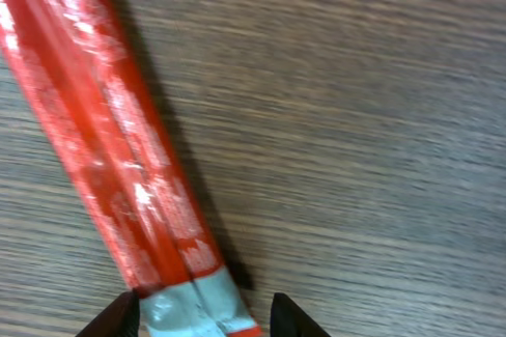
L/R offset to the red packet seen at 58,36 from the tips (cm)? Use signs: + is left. +3.4
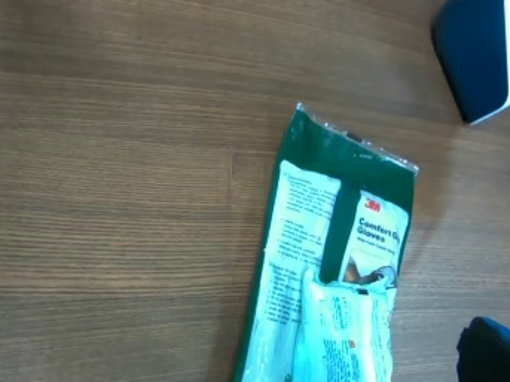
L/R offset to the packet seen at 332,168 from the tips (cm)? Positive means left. -9.3
